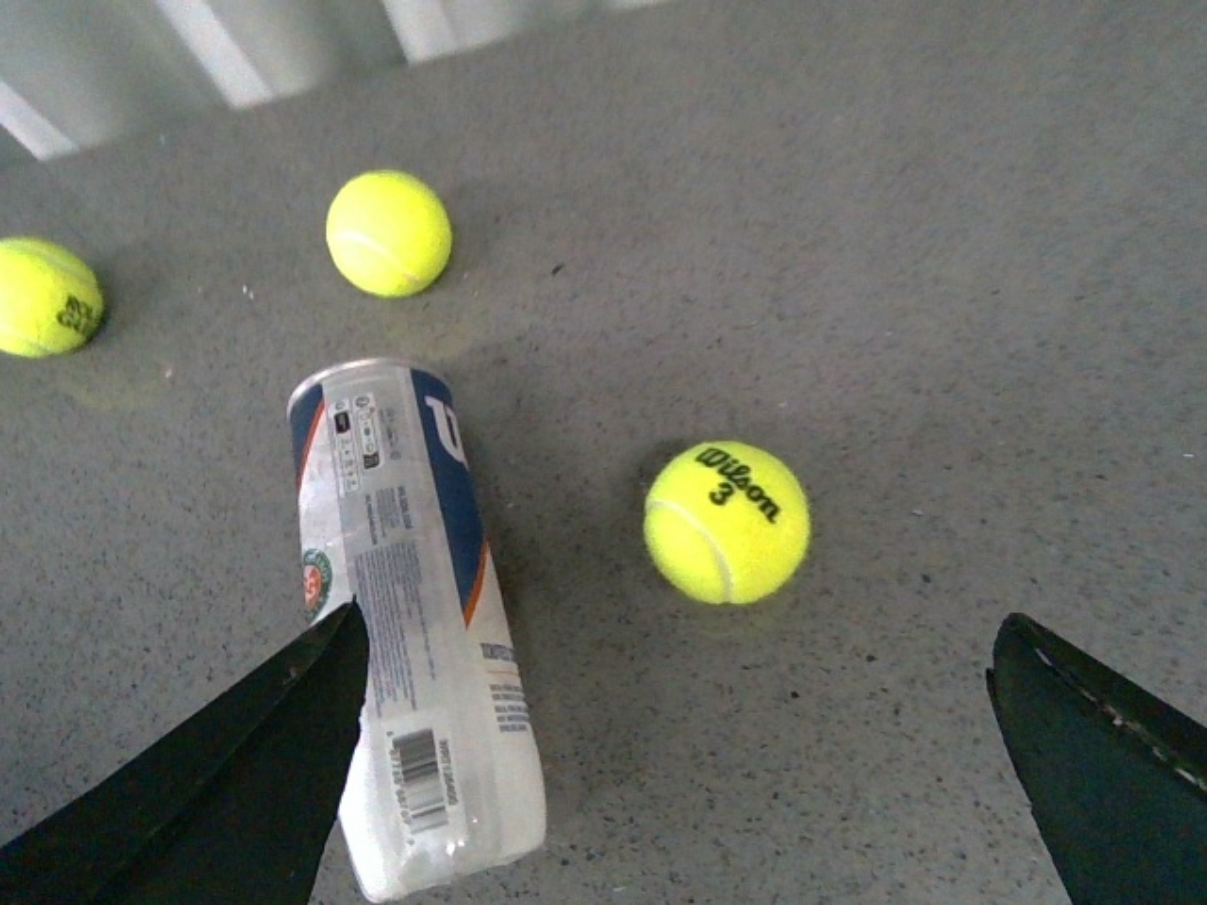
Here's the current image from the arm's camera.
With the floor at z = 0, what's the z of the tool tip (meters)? 0.225 m
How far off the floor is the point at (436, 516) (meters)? 0.069 m
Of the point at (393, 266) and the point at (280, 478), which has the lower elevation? the point at (280, 478)
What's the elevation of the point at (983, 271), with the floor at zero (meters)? 0.000 m
